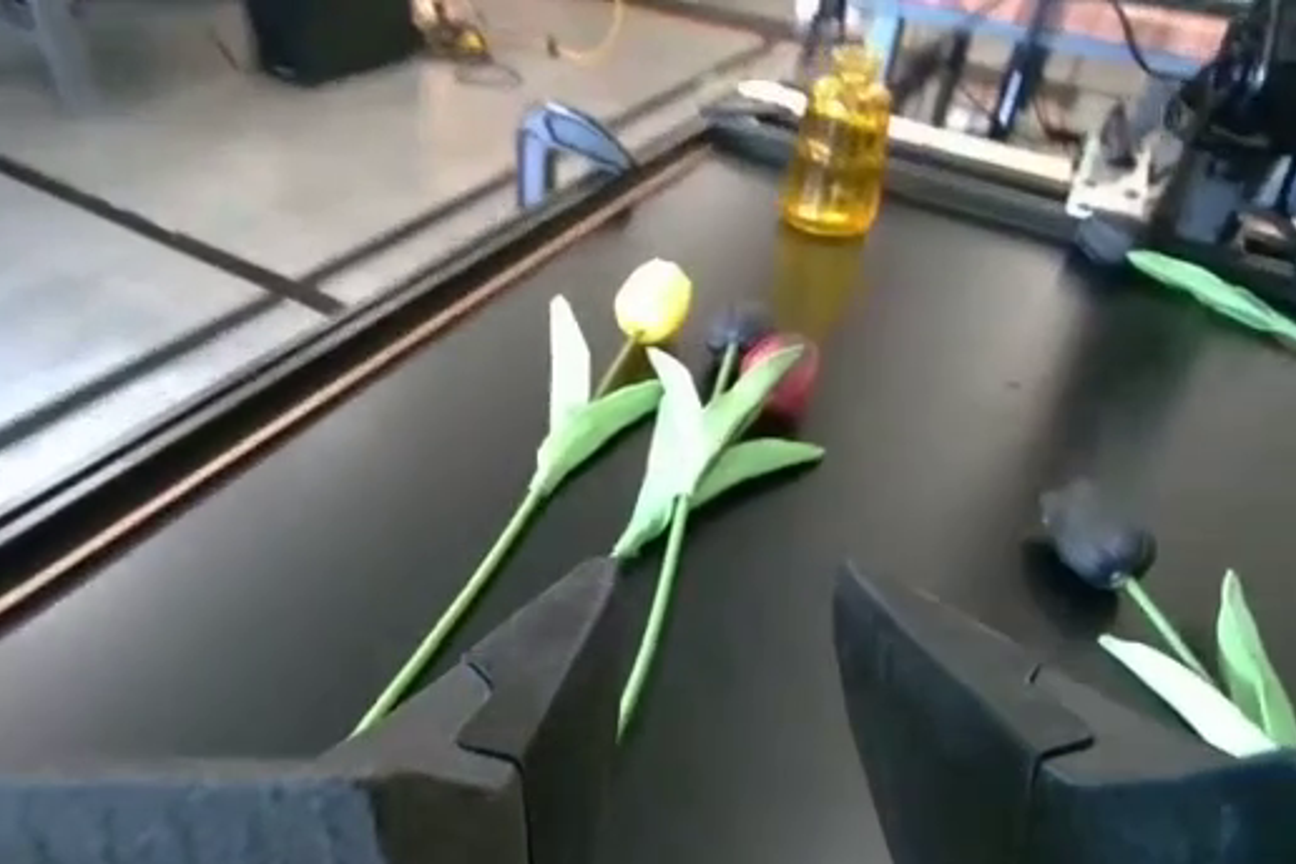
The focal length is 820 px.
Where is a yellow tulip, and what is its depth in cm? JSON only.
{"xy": [654, 292], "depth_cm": 42.0}
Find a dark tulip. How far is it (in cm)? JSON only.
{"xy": [1101, 543], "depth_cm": 31.3}
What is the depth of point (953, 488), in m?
0.367
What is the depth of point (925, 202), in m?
0.615
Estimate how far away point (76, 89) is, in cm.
275.9
